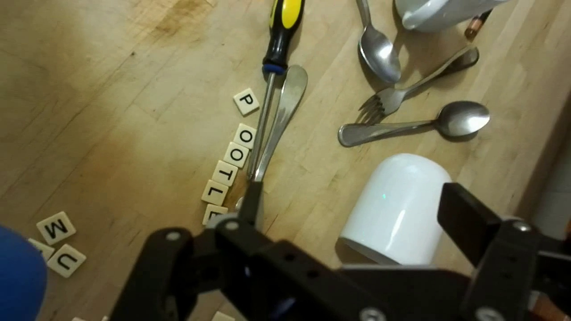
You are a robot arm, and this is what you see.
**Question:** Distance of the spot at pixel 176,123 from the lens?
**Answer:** roughly 27.4 centimetres

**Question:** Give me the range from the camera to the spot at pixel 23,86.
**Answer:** roughly 23.5 centimetres

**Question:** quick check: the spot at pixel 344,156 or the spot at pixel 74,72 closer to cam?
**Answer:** the spot at pixel 74,72

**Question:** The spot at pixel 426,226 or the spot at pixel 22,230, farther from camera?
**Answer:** the spot at pixel 426,226

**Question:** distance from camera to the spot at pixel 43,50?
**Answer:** roughly 24.0 centimetres

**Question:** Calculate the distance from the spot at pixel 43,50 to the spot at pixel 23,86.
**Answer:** roughly 3.0 centimetres

